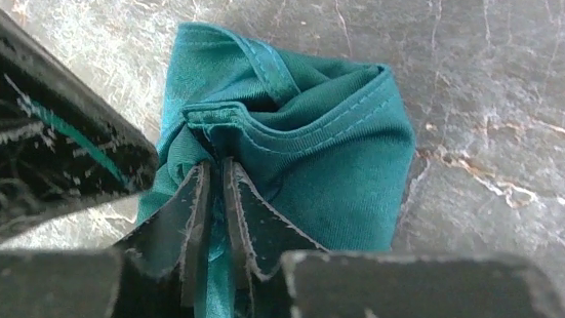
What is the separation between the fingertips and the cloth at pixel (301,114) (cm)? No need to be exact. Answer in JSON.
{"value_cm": 4}
